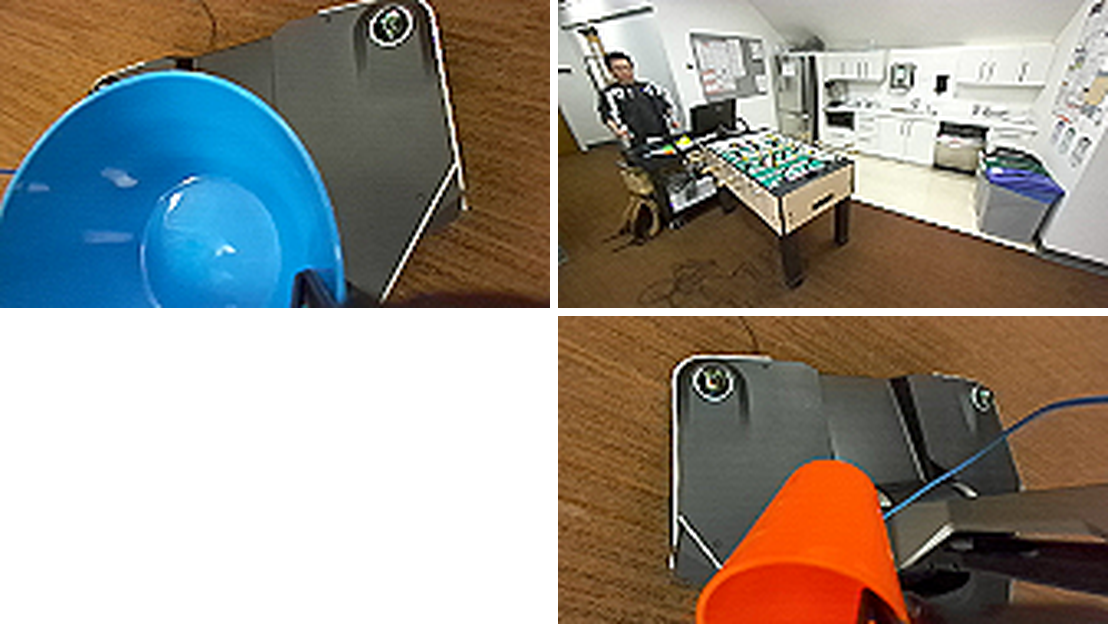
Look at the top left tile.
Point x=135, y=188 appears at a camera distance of 7.2 inches.
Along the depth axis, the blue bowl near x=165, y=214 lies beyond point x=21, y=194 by 1.6 inches.
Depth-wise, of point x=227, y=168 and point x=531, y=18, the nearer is point x=227, y=168.
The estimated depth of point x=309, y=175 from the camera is 4.8 inches.
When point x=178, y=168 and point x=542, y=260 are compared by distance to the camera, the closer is point x=178, y=168.
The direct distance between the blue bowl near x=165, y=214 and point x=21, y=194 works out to 2.8 inches.
